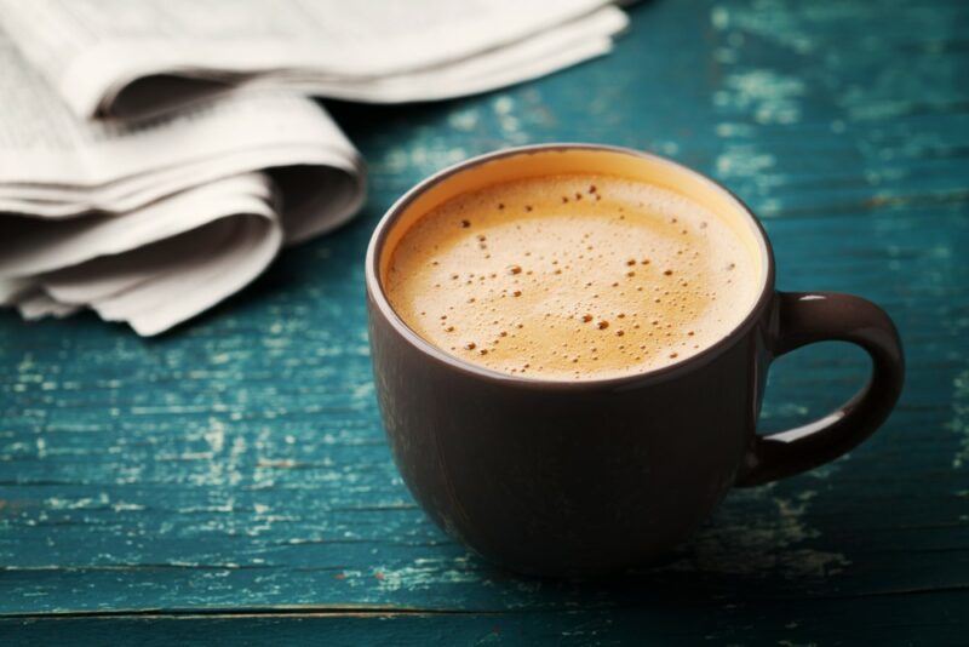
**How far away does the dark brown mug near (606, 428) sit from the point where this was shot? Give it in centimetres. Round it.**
36

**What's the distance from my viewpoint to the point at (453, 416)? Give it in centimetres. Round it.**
36

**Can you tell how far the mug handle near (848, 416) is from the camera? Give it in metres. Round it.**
0.40

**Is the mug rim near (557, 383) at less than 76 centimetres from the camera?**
Yes

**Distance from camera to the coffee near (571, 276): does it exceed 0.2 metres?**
Yes

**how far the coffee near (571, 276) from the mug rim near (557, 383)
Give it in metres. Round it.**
0.05

